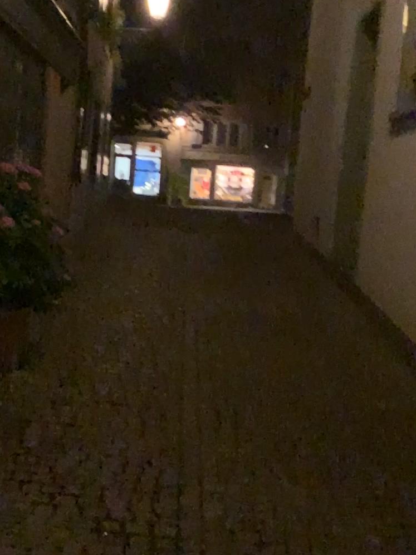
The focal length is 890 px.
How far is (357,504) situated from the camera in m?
3.95

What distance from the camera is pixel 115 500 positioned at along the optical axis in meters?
3.84

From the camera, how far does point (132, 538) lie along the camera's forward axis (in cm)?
352

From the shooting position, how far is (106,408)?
498cm

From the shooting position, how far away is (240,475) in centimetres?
424
